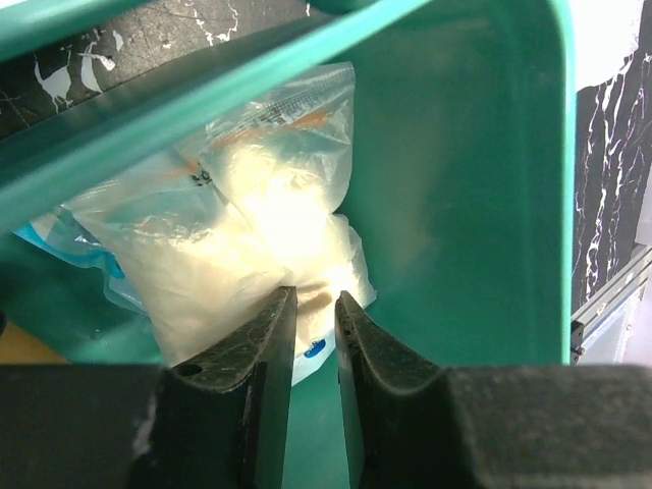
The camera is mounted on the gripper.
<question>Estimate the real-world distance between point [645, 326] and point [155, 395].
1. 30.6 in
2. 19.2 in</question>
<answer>1. 30.6 in</answer>
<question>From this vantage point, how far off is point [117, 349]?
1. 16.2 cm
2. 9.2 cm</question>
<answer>1. 16.2 cm</answer>
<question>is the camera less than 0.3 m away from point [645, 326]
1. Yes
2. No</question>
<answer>2. No</answer>
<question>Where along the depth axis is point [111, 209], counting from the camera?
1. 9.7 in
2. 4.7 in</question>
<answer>2. 4.7 in</answer>
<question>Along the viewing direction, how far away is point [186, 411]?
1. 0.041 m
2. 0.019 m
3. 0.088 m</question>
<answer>1. 0.041 m</answer>
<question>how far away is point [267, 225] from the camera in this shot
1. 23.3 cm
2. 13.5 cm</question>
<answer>2. 13.5 cm</answer>
